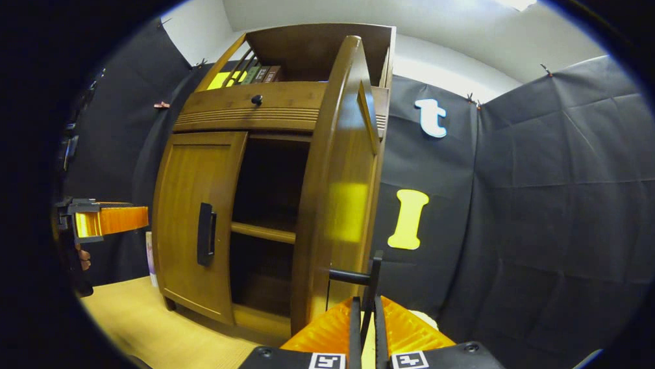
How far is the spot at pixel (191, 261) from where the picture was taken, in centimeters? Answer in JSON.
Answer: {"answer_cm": 37.5}
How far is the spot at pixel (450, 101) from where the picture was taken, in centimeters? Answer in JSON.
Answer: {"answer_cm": 101.6}
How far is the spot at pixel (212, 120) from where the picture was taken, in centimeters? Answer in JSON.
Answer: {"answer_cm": 42.9}
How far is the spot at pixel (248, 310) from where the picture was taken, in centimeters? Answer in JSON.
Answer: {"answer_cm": 41.5}
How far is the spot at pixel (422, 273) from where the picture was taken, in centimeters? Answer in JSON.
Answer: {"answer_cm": 86.3}
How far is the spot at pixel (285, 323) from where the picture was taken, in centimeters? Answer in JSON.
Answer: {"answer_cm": 38.6}
